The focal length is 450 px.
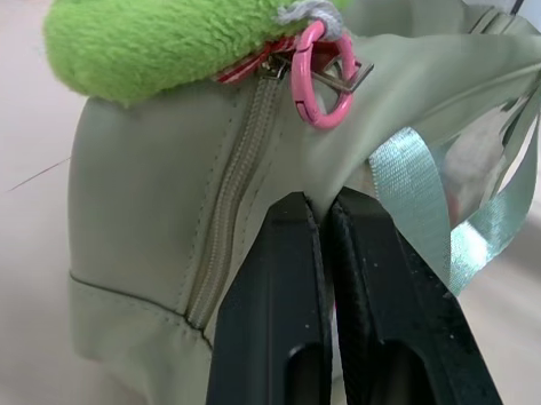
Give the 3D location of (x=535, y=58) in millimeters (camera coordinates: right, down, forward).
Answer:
(104, -56, 171)

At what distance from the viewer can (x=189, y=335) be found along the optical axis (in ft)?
0.436

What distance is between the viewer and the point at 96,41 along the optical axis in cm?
10.0

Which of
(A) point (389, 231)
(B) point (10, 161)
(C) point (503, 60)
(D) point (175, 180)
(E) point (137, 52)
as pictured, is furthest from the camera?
(B) point (10, 161)

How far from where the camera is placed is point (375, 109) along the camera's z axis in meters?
0.100

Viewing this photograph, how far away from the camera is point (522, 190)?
228 mm

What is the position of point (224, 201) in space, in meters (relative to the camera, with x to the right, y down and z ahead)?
(-0.012, 0.000, 0.118)

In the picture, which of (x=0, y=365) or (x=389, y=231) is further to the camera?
(x=0, y=365)

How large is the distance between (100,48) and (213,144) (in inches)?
1.35

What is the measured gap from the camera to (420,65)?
113mm

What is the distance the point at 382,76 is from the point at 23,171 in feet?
0.873

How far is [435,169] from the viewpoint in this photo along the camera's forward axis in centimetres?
12.0

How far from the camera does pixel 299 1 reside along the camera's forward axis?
98 mm

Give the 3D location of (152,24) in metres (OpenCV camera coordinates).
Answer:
(-0.026, -0.040, 0.099)

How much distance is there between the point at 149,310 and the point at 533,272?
0.946 feet

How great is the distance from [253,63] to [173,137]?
0.029 meters

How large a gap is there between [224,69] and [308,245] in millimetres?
54

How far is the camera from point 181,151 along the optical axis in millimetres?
118

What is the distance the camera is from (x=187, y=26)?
9.8 cm

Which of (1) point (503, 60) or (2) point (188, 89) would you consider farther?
(1) point (503, 60)

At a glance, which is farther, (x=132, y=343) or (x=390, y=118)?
(x=132, y=343)

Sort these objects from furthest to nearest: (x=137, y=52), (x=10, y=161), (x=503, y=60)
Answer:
(x=10, y=161)
(x=503, y=60)
(x=137, y=52)

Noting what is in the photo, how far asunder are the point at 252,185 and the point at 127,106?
0.125 feet
